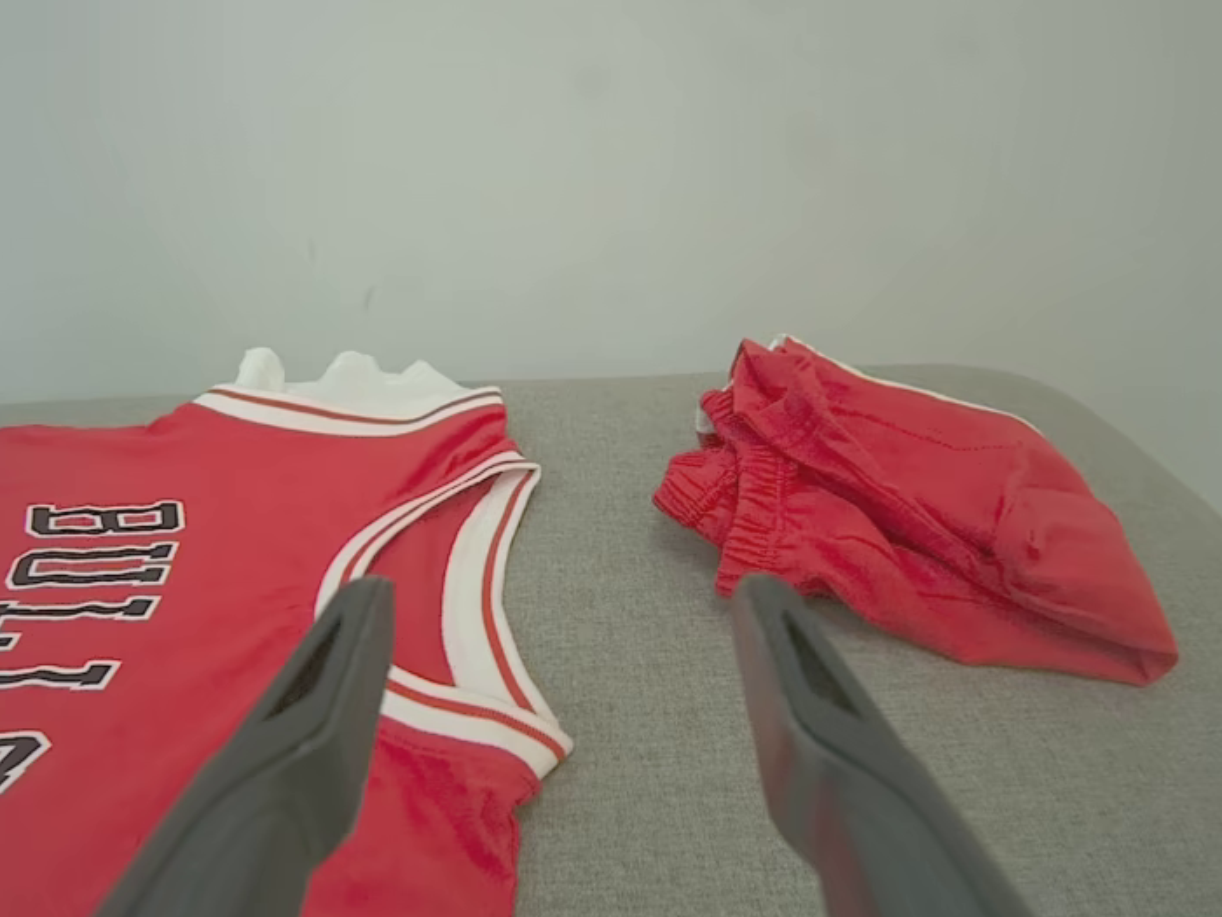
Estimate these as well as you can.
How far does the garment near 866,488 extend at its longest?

16.2 centimeters, roughly.

